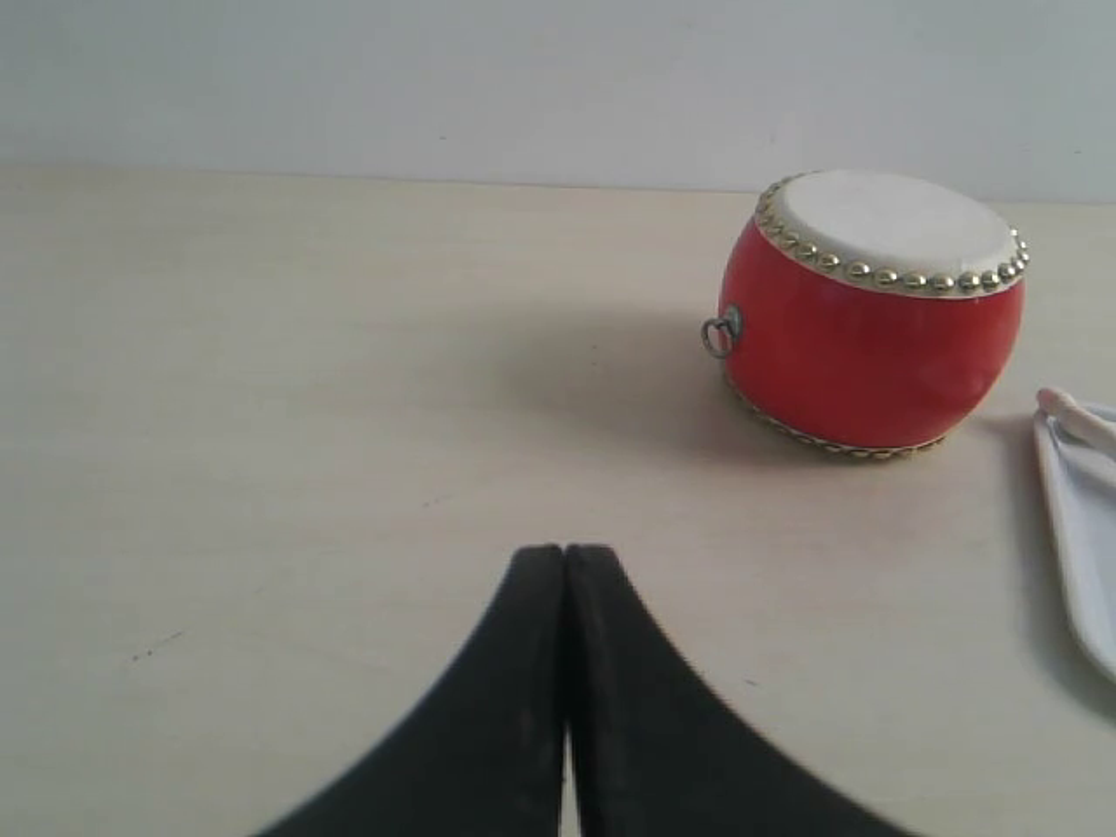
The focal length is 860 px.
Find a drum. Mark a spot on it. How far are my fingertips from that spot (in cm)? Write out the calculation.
Where the fingertips would meet: at (566, 607), depth ≈ 12.0 cm
Drum: at (862, 330), depth ≈ 37.1 cm
Ahead = object depth − fingertip depth = 37.1 − 12.0 = 25.1 cm
Right of the fingertips ≈ 13.1 cm
Down from the fingertips ≈ -5.3 cm
Total distance = √(ahead² + right² + down²) = √(25.1² + 13.1² + (-5.3)²) = 28.8 cm
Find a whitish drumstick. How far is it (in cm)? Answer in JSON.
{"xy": [1078, 422], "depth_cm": 42.7}
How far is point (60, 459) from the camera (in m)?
0.383
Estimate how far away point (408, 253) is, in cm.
56.2
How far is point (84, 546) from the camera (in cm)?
34.4
